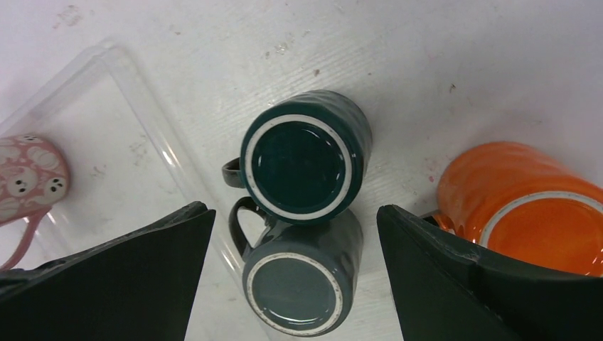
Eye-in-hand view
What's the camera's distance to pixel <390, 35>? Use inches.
9.3 inches.
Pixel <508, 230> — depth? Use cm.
17.4 centimetres.
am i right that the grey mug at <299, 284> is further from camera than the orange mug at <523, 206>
Yes.
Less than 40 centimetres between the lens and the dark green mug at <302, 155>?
Yes.
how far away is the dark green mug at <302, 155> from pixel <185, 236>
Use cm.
9.4 centimetres.
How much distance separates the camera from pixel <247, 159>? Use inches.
7.8 inches.
